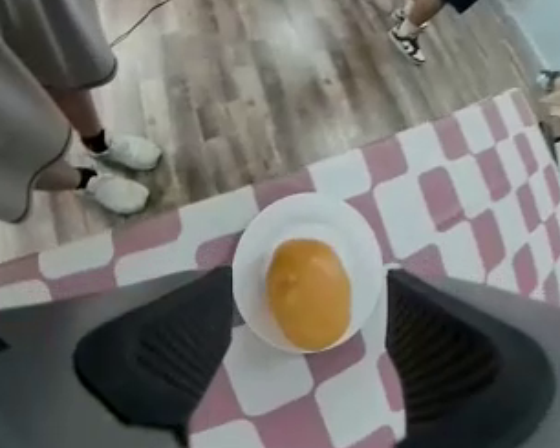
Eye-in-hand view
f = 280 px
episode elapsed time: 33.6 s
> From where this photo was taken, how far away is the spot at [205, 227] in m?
0.263 m
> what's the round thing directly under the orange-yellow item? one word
plate
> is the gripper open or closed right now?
open
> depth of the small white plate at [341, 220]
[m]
0.290 m
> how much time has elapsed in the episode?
33.6 s have elapsed in the episode.
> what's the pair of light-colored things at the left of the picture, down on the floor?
They're a pair of white shoes on someone's feet.
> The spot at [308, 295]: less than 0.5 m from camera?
yes
